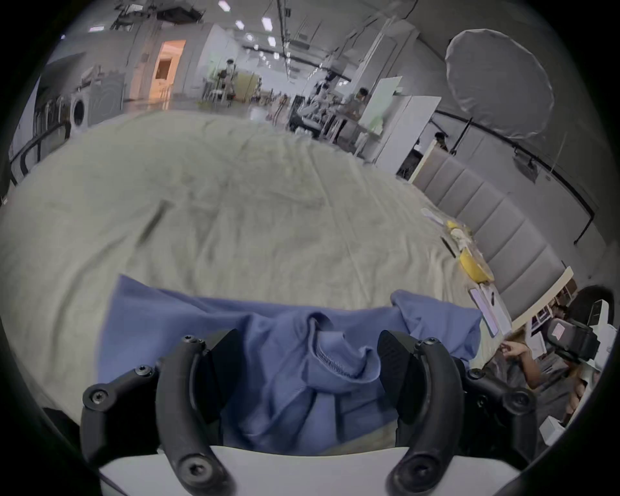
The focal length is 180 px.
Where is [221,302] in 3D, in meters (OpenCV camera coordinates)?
(-0.082, 0.050, 0.153)

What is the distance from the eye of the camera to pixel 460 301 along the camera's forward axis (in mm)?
337

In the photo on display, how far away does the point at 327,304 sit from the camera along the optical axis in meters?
0.205

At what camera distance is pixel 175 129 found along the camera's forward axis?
0.410 metres

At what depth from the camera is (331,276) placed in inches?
9.41

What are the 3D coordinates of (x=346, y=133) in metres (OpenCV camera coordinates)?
(1.048, -3.379, 4.635)

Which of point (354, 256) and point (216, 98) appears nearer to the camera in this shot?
point (354, 256)

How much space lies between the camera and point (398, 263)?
1.080 feet

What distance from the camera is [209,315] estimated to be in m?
0.130

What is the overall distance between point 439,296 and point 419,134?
9.348 ft

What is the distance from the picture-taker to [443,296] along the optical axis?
31.9 cm

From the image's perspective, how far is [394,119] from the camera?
279.8 cm

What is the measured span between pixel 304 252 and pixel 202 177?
22.8 centimetres

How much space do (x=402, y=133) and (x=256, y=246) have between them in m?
3.441

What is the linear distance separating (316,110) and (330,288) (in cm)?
415.1

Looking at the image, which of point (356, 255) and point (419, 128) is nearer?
point (356, 255)

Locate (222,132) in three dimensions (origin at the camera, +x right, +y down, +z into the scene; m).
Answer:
(-0.294, -0.393, 0.494)

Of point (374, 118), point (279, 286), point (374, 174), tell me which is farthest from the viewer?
point (374, 118)

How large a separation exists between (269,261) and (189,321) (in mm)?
116

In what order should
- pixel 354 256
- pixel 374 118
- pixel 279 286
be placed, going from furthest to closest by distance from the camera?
1. pixel 374 118
2. pixel 354 256
3. pixel 279 286

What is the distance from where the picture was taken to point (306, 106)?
3171mm

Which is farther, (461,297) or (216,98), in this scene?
(216,98)

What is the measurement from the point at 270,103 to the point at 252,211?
23.070 ft
